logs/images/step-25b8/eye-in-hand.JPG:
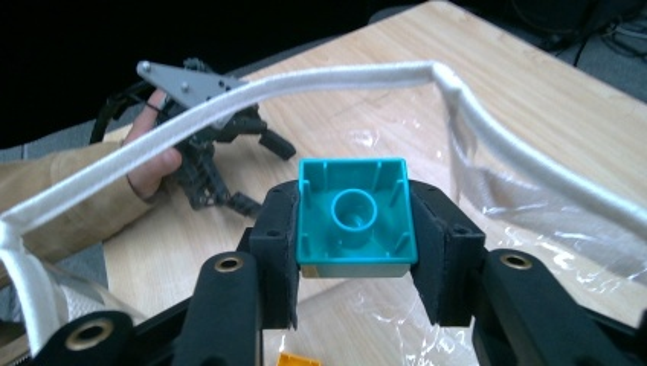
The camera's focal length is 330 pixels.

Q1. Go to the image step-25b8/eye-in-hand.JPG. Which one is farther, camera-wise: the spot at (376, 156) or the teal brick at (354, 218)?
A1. spot at (376, 156)

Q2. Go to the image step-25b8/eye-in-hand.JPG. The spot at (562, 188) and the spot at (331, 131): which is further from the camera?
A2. spot at (331, 131)

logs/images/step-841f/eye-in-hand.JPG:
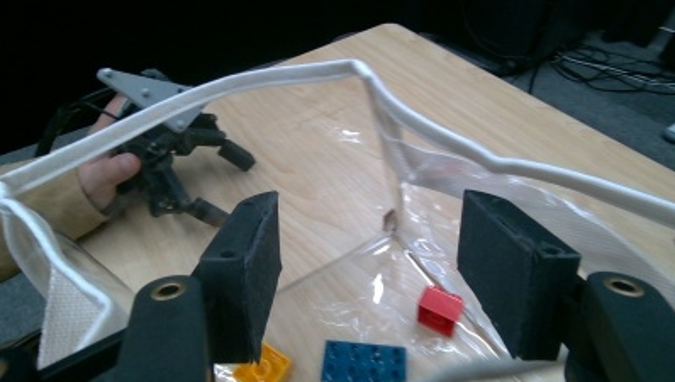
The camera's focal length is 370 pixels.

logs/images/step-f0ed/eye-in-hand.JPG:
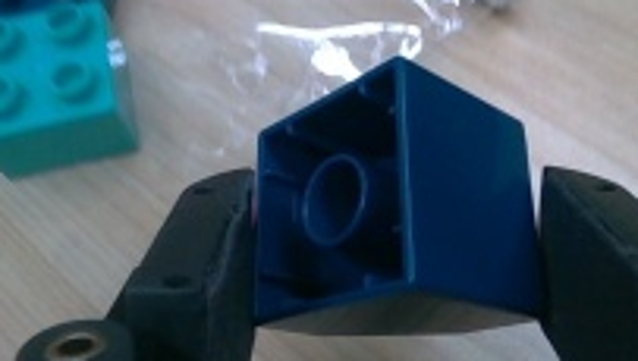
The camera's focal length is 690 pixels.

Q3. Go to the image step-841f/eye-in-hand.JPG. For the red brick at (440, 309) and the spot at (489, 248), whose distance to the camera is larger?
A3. red brick at (440, 309)

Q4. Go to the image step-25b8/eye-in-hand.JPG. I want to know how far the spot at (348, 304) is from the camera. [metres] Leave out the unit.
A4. 0.280

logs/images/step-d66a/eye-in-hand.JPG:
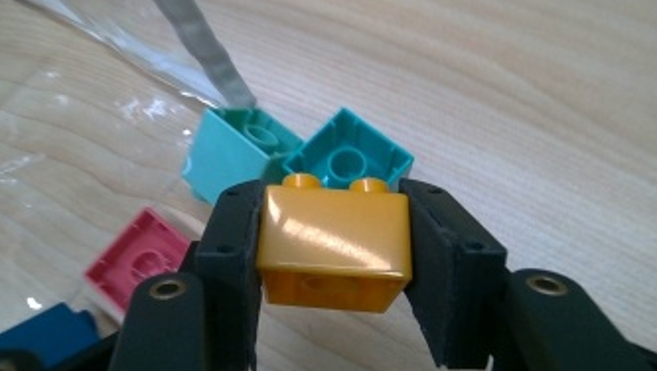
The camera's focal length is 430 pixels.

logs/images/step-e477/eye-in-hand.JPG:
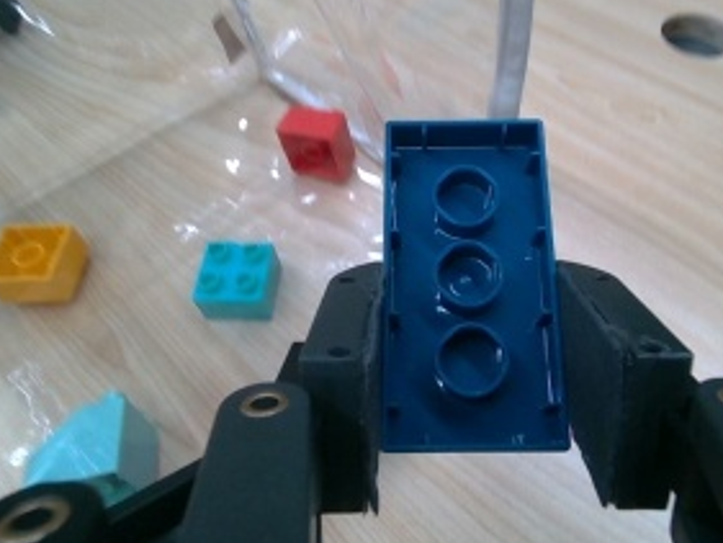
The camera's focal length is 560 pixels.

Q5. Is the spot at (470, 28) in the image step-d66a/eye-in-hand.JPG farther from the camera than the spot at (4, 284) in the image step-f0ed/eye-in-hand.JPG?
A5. Yes

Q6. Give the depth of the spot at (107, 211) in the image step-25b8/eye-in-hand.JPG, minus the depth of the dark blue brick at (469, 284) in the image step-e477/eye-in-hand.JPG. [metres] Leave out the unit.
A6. 0.194

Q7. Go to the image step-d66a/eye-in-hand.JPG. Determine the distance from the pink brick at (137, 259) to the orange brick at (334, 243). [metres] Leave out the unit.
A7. 0.087

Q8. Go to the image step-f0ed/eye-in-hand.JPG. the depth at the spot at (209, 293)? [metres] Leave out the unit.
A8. 0.071

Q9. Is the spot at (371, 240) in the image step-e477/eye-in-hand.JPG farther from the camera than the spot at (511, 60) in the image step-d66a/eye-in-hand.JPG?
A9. Yes

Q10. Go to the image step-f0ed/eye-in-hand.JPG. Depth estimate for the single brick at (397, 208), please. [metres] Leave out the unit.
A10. 0.089

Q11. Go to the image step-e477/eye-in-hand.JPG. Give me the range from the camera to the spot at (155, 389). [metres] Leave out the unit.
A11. 0.253

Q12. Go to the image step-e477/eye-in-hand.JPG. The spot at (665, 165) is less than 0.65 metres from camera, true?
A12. Yes

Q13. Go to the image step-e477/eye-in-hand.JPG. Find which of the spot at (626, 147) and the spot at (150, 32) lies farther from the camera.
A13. spot at (150, 32)

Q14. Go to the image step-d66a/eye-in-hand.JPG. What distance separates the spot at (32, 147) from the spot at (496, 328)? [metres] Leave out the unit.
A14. 0.191

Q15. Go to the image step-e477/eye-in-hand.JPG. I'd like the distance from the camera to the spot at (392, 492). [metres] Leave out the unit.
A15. 0.218

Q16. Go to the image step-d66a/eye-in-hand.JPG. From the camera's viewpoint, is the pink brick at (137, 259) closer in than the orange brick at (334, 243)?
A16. No

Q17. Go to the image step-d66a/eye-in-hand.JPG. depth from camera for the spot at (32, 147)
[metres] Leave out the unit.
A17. 0.176

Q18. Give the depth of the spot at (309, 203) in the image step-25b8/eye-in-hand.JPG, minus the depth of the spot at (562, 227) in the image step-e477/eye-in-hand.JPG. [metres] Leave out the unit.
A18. -0.173

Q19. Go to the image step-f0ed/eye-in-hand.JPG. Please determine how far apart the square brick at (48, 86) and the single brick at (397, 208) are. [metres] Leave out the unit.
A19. 0.094

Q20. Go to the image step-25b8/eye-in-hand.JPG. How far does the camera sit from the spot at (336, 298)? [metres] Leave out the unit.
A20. 0.284

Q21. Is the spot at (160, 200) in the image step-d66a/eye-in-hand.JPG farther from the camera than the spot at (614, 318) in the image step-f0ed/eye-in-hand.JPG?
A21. Yes

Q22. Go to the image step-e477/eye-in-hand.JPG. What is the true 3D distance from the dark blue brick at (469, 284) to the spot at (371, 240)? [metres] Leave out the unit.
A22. 0.175

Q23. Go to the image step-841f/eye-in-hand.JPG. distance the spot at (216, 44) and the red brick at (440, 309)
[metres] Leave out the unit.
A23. 1.294

